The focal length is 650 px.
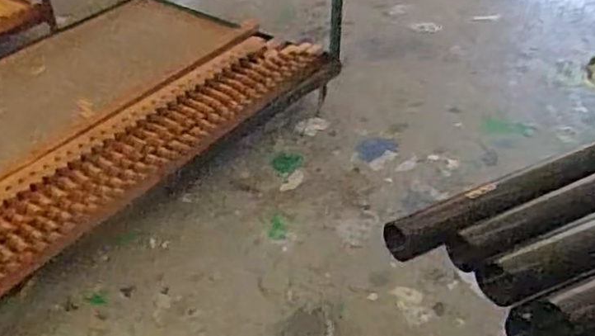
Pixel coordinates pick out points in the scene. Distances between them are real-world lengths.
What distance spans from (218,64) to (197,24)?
0.261m

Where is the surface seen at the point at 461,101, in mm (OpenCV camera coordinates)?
(364, -147, 1498)

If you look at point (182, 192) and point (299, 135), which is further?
point (299, 135)

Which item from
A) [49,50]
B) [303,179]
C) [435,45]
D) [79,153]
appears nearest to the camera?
[79,153]

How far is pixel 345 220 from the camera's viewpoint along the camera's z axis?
1.190 meters

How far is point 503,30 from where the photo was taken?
1745 millimetres

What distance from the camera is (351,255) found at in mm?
1142

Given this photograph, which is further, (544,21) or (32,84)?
(544,21)

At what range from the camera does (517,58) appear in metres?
1.651

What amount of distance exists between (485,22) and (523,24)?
9.2cm

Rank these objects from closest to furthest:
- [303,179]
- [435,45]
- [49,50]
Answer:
[303,179] < [49,50] < [435,45]

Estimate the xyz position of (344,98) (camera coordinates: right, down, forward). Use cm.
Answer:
(10.9, -16.2, 153.6)

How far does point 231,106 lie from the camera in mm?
1278

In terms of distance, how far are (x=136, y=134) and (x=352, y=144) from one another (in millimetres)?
454

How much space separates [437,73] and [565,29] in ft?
1.295

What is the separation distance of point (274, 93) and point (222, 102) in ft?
0.358

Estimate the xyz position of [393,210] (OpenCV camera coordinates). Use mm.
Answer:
(177, 78, 1220)

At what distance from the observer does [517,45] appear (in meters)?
1.691

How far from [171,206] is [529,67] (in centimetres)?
91.8

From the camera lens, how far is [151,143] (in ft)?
3.867

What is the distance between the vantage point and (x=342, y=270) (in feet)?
3.692

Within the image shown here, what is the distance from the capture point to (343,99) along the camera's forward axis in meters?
1.535
